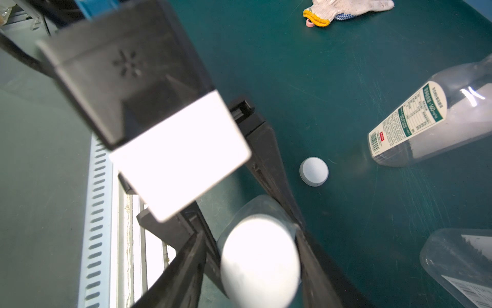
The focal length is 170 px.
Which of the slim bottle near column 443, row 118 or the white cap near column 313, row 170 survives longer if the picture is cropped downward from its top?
the white cap
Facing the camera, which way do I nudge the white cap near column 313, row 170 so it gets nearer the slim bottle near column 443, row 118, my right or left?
left
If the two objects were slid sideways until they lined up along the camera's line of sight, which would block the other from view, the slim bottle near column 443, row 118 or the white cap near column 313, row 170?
the slim bottle
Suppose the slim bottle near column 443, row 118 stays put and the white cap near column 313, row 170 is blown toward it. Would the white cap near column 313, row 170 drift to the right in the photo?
yes
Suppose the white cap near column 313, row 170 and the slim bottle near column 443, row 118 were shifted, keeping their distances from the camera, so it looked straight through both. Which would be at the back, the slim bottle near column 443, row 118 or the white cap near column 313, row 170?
the white cap
